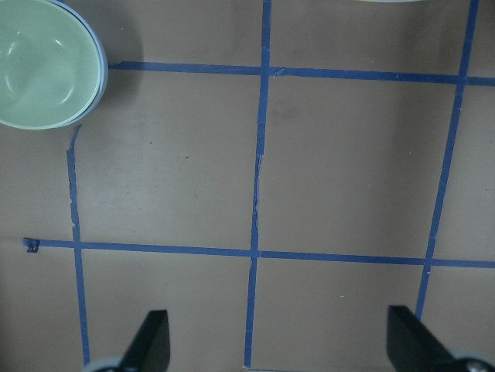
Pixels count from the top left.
Distance from the claw tips to the green bowl located at (42, 63) is estimated at 0.426 meters.
